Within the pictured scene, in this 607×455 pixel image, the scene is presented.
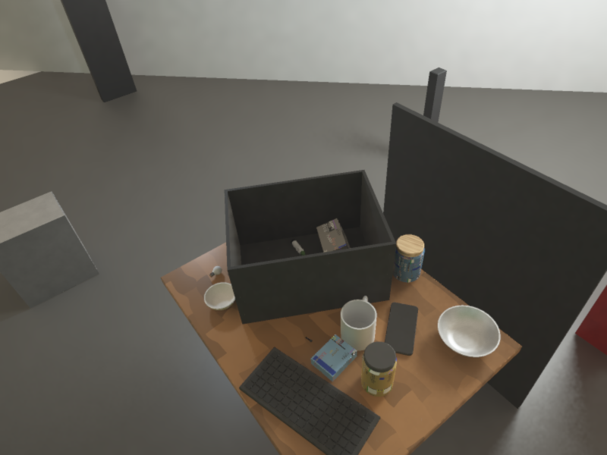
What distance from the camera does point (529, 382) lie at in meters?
1.642

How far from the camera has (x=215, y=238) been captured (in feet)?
8.491

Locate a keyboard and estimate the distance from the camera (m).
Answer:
(310, 405), 0.981 m

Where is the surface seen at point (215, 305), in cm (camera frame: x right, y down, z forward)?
(-24.0, 21.5, 121.0)

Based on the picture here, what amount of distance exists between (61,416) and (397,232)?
1627 mm

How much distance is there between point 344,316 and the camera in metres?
1.099

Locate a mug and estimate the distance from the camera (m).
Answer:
(358, 319), 1.139 m

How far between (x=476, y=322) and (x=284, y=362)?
1.607 feet

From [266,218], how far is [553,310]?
37.25 inches

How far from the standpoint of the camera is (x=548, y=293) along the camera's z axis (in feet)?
4.506

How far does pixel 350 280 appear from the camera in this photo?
110.8 centimetres

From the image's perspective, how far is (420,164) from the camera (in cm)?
157.3

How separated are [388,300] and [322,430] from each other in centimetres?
39.4

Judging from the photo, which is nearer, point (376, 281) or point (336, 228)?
point (376, 281)

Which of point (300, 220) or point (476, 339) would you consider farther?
point (300, 220)

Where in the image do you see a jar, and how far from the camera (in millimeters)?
(378, 368), 919 millimeters

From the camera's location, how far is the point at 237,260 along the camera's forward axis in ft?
4.011

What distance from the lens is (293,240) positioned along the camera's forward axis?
1352 mm

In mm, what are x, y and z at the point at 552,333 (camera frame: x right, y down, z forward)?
(812, 345, 1436)

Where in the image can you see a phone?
(401,327)
